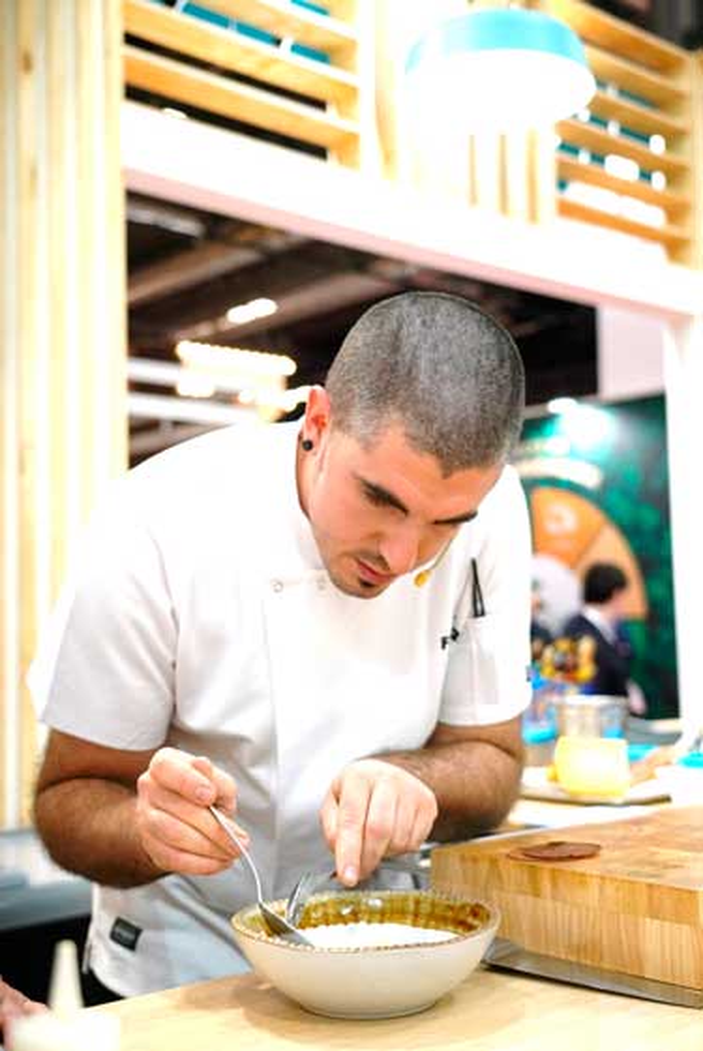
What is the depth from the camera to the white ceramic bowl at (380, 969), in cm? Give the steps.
Edges: (233, 932), (496, 932)
True size across the line of sight ≈ 22.9 cm
Size in pixels = 496 − 233 = 263 px
Focal length ≈ 1260 px
Depth = focal length × true size ÷ size in pixels = 1260 × 22.9 ÷ 263 = 109.7 cm
